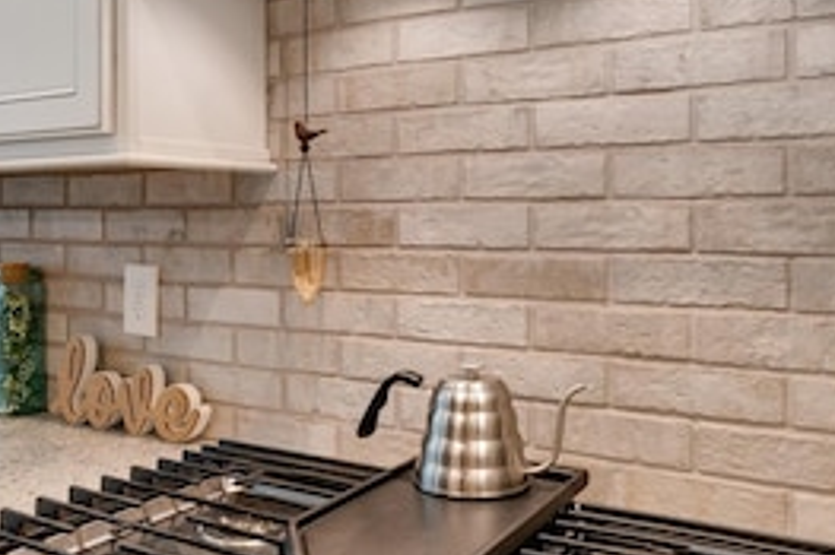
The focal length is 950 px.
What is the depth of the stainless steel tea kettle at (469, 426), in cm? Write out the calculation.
Endpoints: (358, 419), (562, 453)
True size: about 25.8 cm
Size in pixels = sqrt((562 - 358)^2 + (453 - 419)^2) = 207 px
Distance from the camera = focal length * true size / size in pixels = 950 * 25.8 / 207 = 118.4 cm
